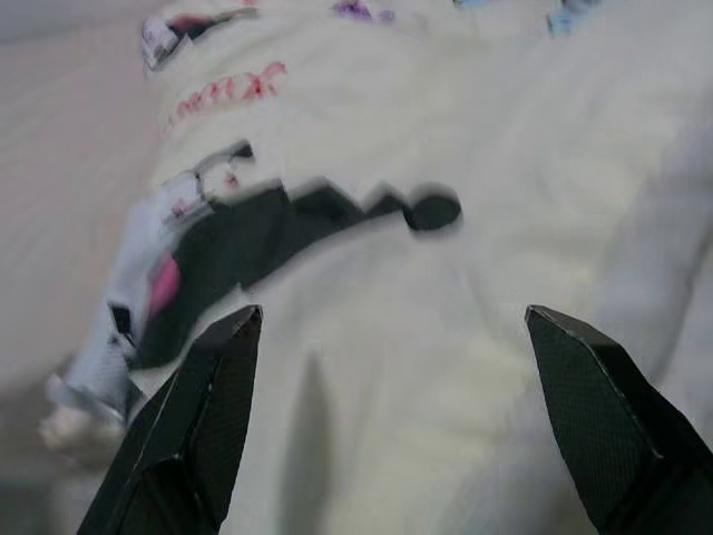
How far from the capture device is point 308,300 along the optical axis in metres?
0.186

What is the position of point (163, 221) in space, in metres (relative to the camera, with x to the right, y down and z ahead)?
(-0.118, -0.024, 0.277)

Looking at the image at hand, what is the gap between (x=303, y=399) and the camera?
6.49 inches

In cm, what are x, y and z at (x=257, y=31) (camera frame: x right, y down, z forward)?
(-8.8, -20.5, 40.7)

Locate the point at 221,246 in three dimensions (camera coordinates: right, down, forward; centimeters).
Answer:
(-5.9, -0.6, 19.8)

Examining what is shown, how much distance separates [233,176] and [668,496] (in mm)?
243

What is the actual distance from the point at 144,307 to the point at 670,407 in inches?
8.58

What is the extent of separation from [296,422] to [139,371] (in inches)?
3.07

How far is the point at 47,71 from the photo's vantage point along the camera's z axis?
2.781 ft

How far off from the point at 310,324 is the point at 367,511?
0.071 m

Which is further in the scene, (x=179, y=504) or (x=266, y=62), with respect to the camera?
(x=266, y=62)

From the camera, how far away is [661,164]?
17.7cm

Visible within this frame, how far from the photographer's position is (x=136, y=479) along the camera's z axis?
62mm

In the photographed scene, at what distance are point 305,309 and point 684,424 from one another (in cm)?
13.5

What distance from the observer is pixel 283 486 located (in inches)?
5.89

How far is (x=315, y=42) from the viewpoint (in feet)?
1.164

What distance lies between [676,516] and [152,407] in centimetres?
8.4

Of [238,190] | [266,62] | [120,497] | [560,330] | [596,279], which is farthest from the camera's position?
[266,62]

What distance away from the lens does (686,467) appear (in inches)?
2.55

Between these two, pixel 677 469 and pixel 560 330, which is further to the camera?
pixel 560 330

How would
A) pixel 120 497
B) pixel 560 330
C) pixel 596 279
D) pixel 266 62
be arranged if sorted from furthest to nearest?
pixel 266 62 → pixel 596 279 → pixel 560 330 → pixel 120 497

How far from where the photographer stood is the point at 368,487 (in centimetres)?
14.4

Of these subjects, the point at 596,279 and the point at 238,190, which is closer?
the point at 596,279
